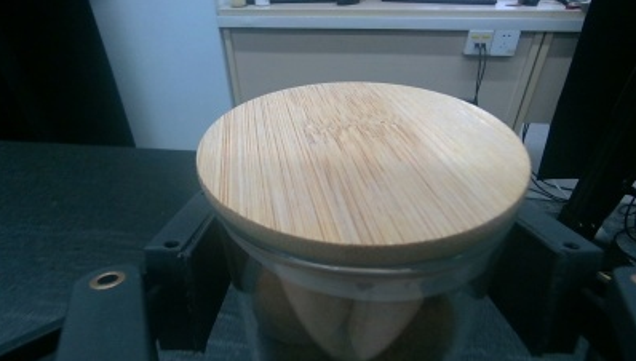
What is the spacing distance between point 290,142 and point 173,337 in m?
0.049

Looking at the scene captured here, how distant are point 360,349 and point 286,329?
0.015 meters

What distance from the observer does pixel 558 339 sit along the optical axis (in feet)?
0.238

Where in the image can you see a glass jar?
(358,302)

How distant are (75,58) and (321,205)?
1610 mm

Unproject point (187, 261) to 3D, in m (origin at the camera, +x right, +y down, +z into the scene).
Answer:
(-0.026, 0.016, 0.069)

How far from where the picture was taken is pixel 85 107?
141.8cm

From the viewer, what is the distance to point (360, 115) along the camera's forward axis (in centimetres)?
8.9

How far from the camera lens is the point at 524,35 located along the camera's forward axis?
1227mm

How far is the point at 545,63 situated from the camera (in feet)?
4.168

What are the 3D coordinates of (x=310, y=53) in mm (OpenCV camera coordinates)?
(-28, -504, 1379)

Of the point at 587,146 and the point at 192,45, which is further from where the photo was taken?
the point at 192,45

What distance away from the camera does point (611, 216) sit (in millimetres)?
1325

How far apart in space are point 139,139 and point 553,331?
1897 mm

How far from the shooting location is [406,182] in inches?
2.60

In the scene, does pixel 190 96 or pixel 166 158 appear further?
pixel 190 96

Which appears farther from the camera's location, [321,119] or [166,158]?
[166,158]

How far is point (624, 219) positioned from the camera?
4.265 feet
